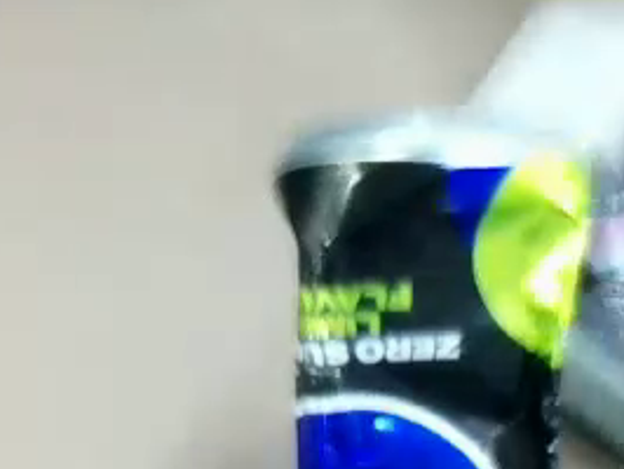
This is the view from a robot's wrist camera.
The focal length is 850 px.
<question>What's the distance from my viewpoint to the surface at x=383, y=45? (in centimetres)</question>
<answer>around 54.9 cm</answer>
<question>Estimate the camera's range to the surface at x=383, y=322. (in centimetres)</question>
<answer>around 11.5 cm</answer>
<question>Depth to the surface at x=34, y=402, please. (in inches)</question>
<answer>around 17.0 in</answer>
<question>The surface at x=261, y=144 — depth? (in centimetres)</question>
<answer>around 50.8 cm</answer>
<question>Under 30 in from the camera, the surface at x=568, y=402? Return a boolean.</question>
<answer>true</answer>
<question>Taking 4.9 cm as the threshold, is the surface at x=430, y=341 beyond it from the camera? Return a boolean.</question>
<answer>true</answer>
